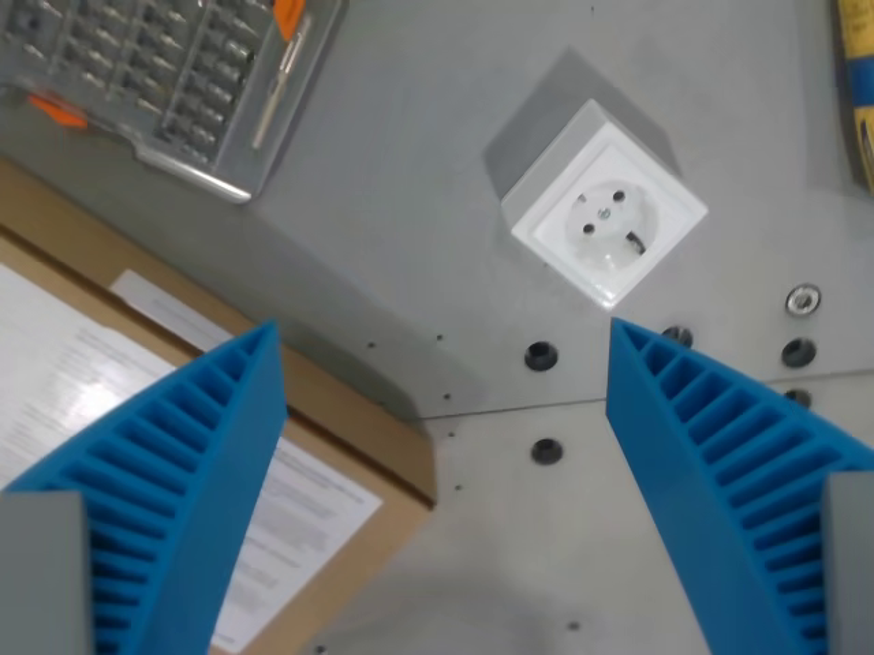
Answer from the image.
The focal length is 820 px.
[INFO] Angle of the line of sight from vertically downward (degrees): 26
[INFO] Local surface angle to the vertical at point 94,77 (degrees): 85
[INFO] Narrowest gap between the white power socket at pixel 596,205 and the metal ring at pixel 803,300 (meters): 0.092
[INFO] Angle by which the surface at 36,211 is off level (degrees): 90
